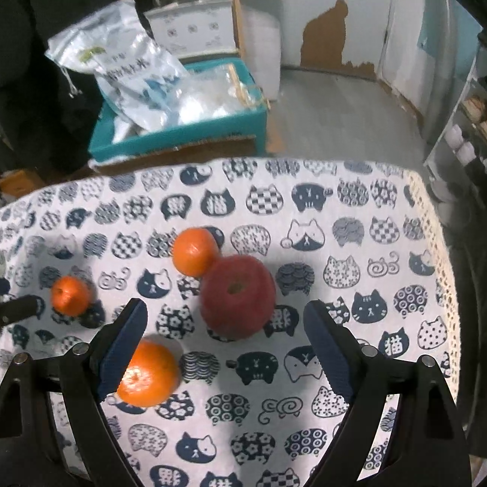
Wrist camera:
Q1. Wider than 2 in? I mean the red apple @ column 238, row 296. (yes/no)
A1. yes

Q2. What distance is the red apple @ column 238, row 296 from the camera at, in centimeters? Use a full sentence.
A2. The red apple @ column 238, row 296 has a depth from the camera of 17.5 cm.

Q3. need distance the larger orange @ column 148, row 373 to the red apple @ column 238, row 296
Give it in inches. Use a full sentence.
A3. Going straight from the larger orange @ column 148, row 373 to the red apple @ column 238, row 296 covers 3.9 in.

